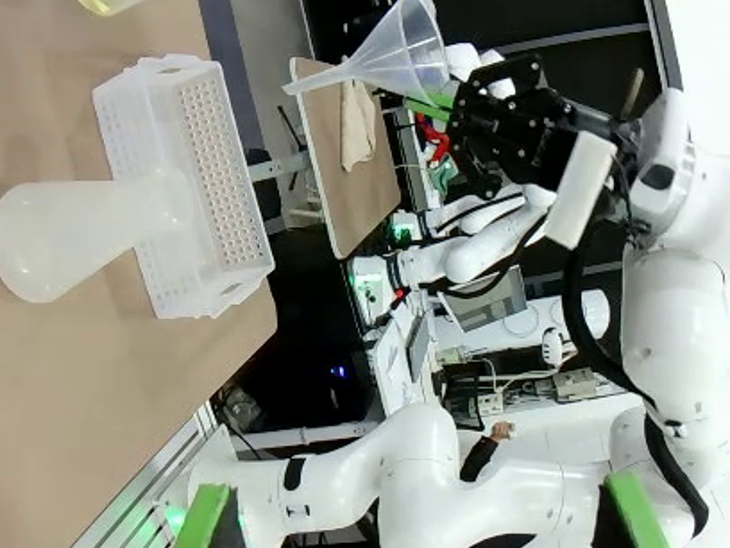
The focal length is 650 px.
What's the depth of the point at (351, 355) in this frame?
2883 mm.
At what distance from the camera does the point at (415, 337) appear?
2507 mm.
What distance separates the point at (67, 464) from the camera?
509 mm.
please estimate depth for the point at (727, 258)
480 mm.
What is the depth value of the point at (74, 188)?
564 mm.
